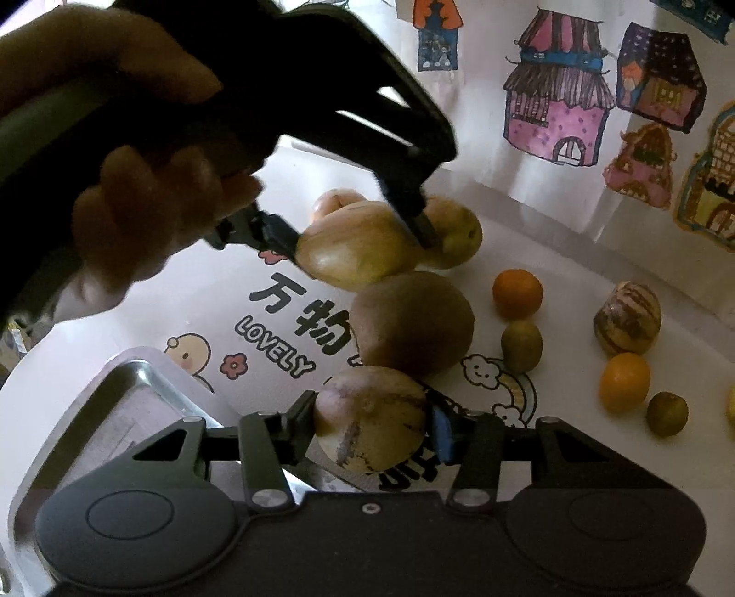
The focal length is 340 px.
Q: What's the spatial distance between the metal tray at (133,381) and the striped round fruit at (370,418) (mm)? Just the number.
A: 177
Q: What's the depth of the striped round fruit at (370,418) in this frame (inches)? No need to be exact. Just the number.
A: 4
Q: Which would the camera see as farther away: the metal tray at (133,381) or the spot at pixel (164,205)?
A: metal tray at (133,381)
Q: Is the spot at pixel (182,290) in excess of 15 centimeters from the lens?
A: yes
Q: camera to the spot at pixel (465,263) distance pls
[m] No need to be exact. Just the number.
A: 0.25
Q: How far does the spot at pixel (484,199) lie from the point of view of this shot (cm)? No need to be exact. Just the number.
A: 27
